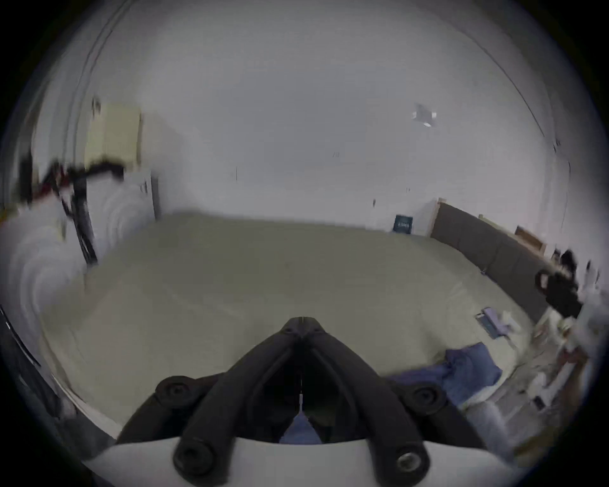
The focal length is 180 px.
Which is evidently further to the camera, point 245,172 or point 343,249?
point 245,172

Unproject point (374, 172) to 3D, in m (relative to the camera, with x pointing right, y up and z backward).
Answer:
(0.481, 0.502, -1.130)

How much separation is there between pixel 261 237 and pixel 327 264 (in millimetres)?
331

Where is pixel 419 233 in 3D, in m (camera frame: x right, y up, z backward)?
(1.007, 0.096, -1.378)

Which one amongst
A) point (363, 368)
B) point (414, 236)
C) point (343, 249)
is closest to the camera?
point (363, 368)

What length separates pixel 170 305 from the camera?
367 millimetres

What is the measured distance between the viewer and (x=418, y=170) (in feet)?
3.736

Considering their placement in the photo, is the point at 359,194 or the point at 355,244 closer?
the point at 355,244

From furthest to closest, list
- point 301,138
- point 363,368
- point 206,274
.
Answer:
point 301,138 → point 206,274 → point 363,368

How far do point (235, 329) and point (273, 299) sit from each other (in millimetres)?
138

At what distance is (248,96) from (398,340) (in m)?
1.399

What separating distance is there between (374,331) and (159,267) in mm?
701

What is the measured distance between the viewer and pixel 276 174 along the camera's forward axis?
3.567 ft

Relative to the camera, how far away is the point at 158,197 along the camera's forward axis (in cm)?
103.8

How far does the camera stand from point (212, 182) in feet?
3.474

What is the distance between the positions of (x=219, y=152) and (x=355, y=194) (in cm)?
95.9

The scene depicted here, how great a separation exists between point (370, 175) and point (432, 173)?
1.907 feet

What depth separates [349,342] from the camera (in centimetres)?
36.7

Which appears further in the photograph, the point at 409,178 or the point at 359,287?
the point at 409,178

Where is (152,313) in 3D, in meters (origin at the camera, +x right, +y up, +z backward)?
(-0.385, -0.175, -0.326)

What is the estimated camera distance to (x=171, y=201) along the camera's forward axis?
3.501ft

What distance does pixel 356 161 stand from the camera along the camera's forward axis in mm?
1093

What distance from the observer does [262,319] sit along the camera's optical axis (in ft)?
1.309
